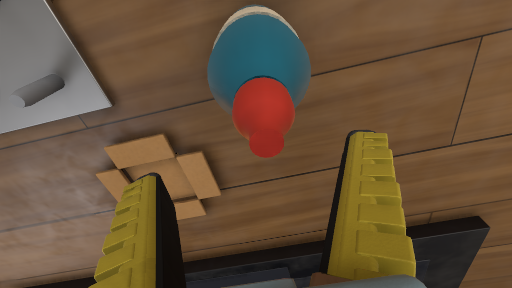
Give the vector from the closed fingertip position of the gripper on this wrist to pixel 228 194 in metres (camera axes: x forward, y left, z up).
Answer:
(0.215, 0.041, -0.059)

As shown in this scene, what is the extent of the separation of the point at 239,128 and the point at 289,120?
0.02 metres

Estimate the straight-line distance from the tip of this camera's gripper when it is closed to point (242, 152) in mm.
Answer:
173

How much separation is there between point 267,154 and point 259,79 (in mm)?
33

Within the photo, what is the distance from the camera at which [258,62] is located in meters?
0.11

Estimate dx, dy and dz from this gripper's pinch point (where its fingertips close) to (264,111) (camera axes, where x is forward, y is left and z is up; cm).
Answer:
(-5.5, -0.4, 2.9)

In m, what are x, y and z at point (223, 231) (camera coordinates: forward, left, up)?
(0.405, 0.056, -0.151)

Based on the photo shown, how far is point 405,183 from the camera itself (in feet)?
1.15

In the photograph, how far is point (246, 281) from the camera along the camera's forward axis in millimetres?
437

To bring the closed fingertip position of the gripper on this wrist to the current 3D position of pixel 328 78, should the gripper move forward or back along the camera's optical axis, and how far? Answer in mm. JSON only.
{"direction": "forward", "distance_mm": 118}

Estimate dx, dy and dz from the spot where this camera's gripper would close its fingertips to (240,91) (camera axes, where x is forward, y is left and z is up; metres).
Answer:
(-0.044, 0.005, 0.039)

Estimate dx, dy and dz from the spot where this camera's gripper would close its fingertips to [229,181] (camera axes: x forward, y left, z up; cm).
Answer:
(20.0, 3.7, -3.7)

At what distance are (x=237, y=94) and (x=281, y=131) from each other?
0.03 m

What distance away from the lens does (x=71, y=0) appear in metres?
0.21

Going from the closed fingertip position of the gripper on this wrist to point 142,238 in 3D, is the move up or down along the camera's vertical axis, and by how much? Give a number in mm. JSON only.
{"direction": "down", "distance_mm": 18}

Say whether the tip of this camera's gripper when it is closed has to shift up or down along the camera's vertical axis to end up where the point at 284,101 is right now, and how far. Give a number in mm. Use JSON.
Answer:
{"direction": "up", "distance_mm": 33}

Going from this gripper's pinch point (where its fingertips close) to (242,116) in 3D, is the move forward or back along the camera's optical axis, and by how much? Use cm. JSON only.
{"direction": "back", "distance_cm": 5.1}

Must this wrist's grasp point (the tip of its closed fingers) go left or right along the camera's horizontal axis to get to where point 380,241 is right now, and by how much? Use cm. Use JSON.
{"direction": "right", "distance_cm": 3.4}

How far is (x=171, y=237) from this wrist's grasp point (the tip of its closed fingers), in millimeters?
57

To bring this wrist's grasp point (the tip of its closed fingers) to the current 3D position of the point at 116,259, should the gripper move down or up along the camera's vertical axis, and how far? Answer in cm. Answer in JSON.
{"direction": "down", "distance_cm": 2.2}
